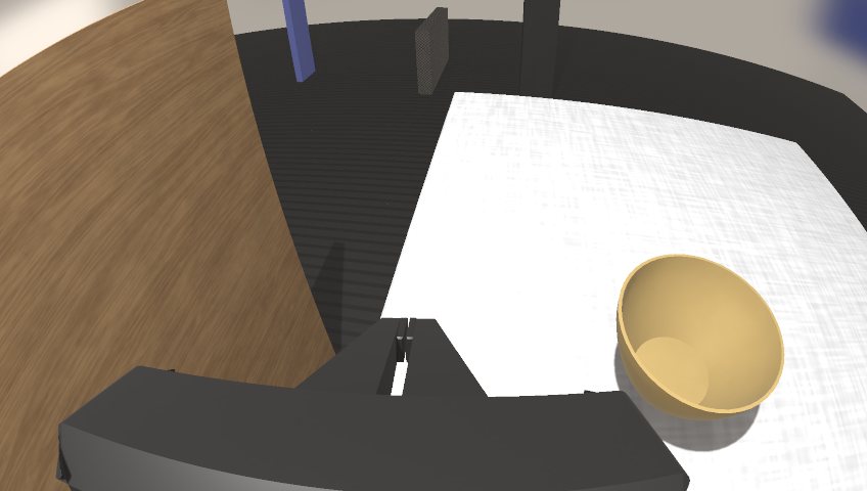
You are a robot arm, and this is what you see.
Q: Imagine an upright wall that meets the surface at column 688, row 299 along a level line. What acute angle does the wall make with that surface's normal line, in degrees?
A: 63 degrees.
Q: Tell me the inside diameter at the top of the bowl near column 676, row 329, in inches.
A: 3.9 inches.
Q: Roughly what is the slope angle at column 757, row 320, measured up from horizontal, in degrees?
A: 73 degrees.
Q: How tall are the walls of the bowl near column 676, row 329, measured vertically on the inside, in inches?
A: 2.0 inches.
